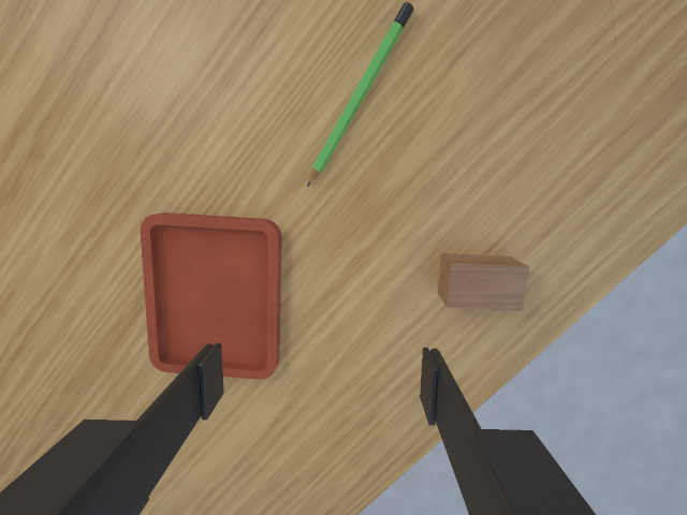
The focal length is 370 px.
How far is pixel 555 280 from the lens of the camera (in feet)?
0.853

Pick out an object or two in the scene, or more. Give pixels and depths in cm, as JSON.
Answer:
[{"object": "pencil", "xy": [362, 89], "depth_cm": 23.1}, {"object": "tray", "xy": [213, 291], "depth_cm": 27.0}, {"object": "block", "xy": [482, 281], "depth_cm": 23.2}]

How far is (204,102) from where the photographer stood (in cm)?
24.3

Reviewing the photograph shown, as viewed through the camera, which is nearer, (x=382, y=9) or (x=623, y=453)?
(x=382, y=9)

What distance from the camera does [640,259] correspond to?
254 millimetres

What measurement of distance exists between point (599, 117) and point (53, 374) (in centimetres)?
44.3

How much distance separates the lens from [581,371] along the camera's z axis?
104.3 cm

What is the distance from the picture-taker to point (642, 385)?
1.044 meters

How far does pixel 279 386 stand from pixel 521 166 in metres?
0.238

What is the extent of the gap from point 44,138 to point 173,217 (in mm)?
106

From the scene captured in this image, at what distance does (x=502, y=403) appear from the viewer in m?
1.076

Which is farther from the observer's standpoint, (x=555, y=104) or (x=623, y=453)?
(x=623, y=453)

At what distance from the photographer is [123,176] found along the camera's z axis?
0.257 m

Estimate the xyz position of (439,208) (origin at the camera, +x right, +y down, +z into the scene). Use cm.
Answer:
(6.6, -3.4, 25.2)

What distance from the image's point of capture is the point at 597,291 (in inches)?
10.26

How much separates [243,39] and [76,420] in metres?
0.324

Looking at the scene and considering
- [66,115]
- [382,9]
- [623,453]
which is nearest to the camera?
[382,9]

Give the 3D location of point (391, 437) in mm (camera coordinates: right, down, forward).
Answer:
(38, 145, 295)
